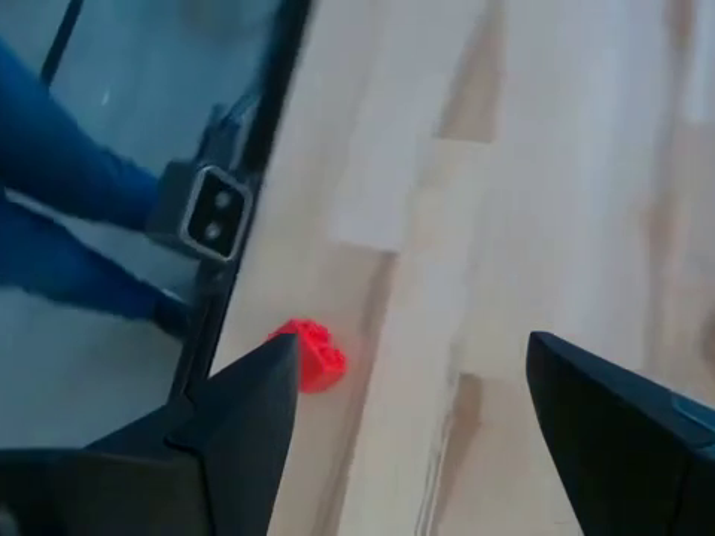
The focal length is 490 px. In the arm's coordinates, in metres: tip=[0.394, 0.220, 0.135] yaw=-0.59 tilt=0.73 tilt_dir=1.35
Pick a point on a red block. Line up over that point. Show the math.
Red block: at (322, 358)
Going straight down, the gripper lands at: (481, 392)
Error right in the picture ~ -0.071 m
Error up in the picture ~ 0.015 m
Picture right, in the arm's axes = (cos(yaw), sin(yaw)) = (cos(-0.59), sin(-0.59)) = (0.831, -0.556)
Picture up, in the arm's axes = (-sin(yaw), cos(yaw)) = (0.556, 0.831)
Move = error right * picture right + error up * picture up = -0.071 * (0.831, -0.556) + 0.015 * (0.556, 0.831) = (-0.051, 0.052) m
Goal = tip + move = (0.394, 0.220) + (-0.051, 0.052) = (0.343, 0.272) m
Length of the move = sqrt((-0.051)**2 + 0.052**2) = 0.073 m
Lined up before the move (within 0.02 m)? 0.073 >= 0.02, so no
